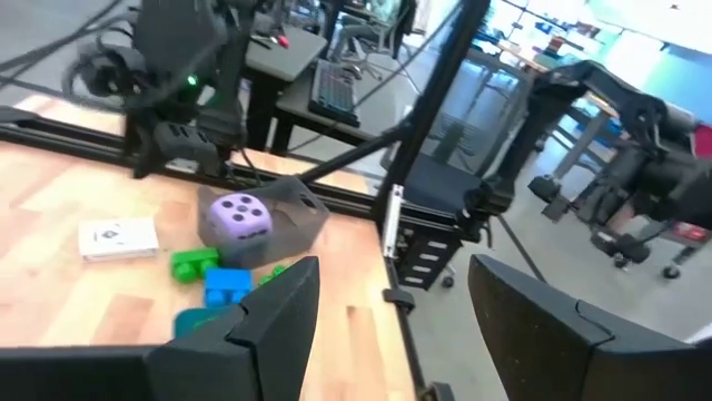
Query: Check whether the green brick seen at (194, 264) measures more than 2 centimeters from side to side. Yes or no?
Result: Yes
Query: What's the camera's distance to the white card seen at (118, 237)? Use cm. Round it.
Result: 52 centimeters
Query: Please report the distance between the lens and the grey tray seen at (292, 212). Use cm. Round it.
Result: 69 centimeters
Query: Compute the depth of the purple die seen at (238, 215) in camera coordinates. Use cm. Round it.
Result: 55 centimeters
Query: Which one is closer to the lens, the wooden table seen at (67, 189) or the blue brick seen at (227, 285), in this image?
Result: The blue brick
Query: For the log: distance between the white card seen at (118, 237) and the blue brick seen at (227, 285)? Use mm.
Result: 182 millimeters
